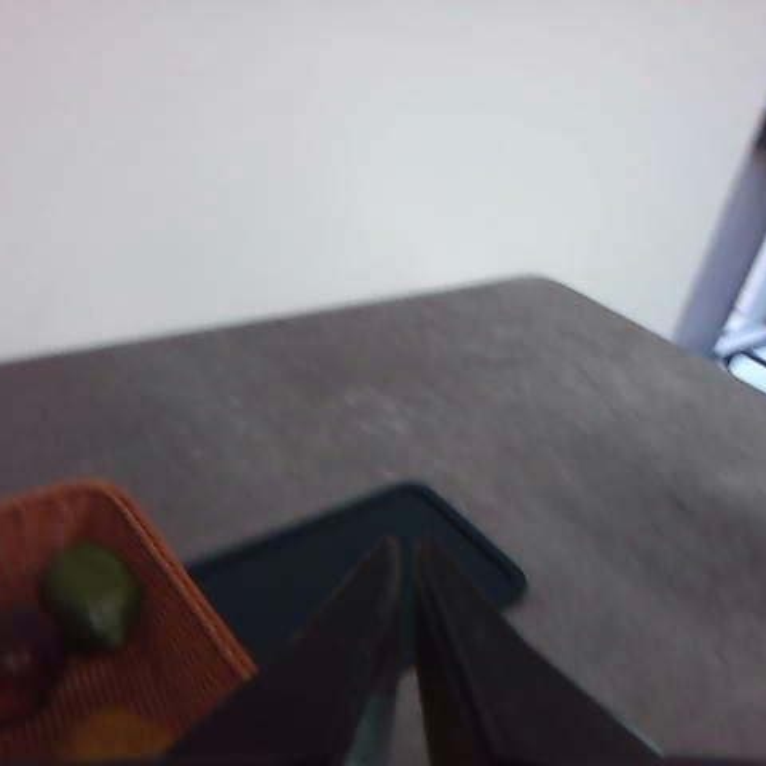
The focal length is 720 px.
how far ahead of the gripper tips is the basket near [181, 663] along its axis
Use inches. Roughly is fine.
Still 10 inches.
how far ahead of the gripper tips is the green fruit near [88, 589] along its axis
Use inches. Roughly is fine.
Still 11 inches.
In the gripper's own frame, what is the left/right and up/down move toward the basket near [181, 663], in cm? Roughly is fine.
You'd move 14 centimeters left and 25 centimeters down.
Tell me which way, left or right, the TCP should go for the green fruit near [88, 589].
Left, judging by the image.
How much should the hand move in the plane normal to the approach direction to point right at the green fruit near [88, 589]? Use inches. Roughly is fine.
Go 8 inches left and 8 inches down.
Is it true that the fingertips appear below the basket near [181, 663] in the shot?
No.
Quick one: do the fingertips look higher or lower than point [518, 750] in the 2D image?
In the 2D image, the fingertips appear higher than point [518, 750].
